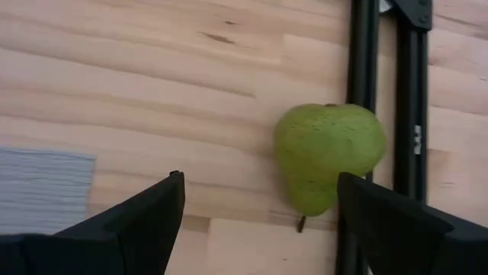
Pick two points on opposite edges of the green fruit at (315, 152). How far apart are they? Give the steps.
True size ≈ 7.9 cm
Edge pixels: (286, 179), (365, 109)
Apparent size = sqrt((365 - 286)^2 + (179 - 109)^2) = 106 px
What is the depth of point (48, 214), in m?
0.199
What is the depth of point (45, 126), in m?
0.209
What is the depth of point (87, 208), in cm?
20.3
